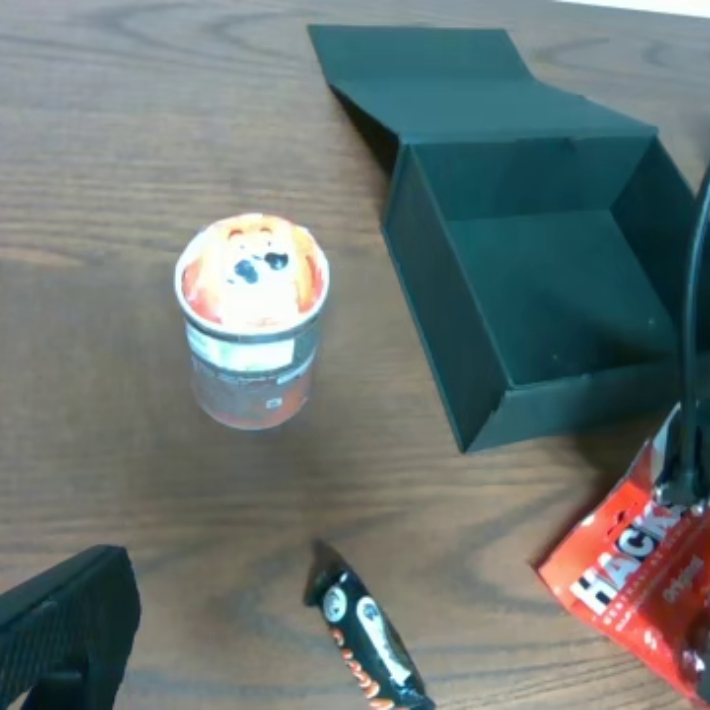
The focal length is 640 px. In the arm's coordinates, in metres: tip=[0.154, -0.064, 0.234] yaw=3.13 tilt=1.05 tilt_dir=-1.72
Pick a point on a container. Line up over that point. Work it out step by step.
Container: pixel (251, 267)
Spot straight below the gripper: (297, 707)
Error right in the picture ≈ -0.048 m
Error up in the picture ≈ 0.175 m
Picture right, in the arm's axes = (cos(yaw), sin(yaw)) = (cos(3.13), sin(3.13)) = (-1.000, 0.012)
Picture up, in the arm's axes = (-sin(yaw), cos(yaw)) = (-0.012, -1.000)
Move = error right × picture right + error up × picture up = -0.048 × (-1.000, 0.012) + 0.175 × (-0.012, -1.000) = (0.046, -0.176) m
Goal = tip + move = (0.154, -0.064) + (0.046, -0.176) = (0.200, -0.240) m
Distance to move = √(0.046² + (-0.176)²) = 0.182 m
Lined up to begin with (within 0.02 m)? 0.182 ≥ 0.02, so no
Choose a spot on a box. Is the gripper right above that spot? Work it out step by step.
Box: pixel (541, 196)
Spot straight below the gripper: (297, 707)
Error right in the picture ≈ 0.141 m
Error up in the picture ≈ 0.341 m
Picture right, in the arm's axes = (cos(yaw), sin(yaw)) = (cos(3.13), sin(3.13)) = (-1.000, 0.012)
Picture up, in the arm's axes = (-sin(yaw), cos(yaw)) = (-0.012, -1.000)
Move = error right × picture right + error up × picture up = 0.141 × (-1.000, 0.012) + 0.341 × (-0.012, -1.000) = (-0.145, -0.339) m
Goal = tip + move = (0.154, -0.064) + (-0.145, -0.339) = (0.009, -0.403) m
Distance to move = √((-0.145)² + (-0.339)²) = 0.369 m
Lined up (within 0.02 m)? 0.369 ≥ 0.02, so no
